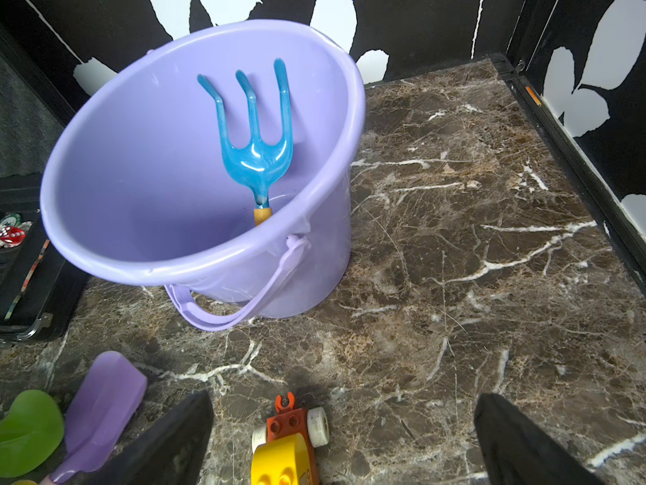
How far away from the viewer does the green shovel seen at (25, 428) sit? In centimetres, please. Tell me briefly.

About 29.2 centimeters from the camera.

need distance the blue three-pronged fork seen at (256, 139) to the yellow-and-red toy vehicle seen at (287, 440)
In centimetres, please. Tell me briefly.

Estimated: 23.6 centimeters.

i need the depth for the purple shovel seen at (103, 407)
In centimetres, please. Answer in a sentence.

I'd estimate 28.4 centimeters.

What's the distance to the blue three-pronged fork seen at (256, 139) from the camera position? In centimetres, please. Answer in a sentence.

It's 26.0 centimeters away.

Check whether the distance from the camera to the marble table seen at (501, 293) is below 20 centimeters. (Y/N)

N

